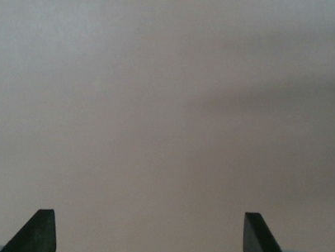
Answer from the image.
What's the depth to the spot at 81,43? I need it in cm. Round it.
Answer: 52 cm
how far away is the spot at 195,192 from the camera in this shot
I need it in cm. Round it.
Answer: 59 cm
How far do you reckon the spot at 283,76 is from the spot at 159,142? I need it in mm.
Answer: 241 mm
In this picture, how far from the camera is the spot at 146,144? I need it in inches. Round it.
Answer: 22 in
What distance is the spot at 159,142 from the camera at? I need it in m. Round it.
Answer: 0.57 m
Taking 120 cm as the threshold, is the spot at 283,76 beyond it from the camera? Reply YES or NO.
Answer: NO
